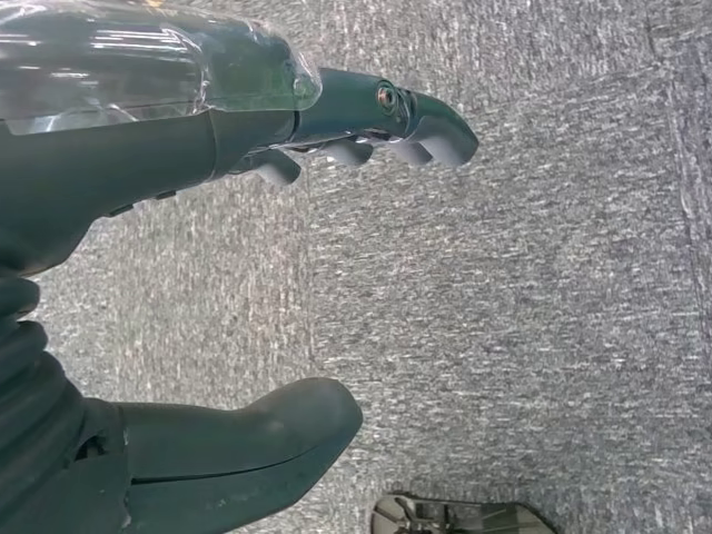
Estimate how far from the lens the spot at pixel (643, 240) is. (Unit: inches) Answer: Looks like 19.5 inches.
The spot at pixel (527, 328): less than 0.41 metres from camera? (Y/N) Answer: N.
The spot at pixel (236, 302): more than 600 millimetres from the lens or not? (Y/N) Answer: Y.
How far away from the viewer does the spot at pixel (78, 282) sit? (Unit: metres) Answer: It's about 0.881 metres away.
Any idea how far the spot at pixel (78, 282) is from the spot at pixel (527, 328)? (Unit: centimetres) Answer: Best guess: 78.3 centimetres.
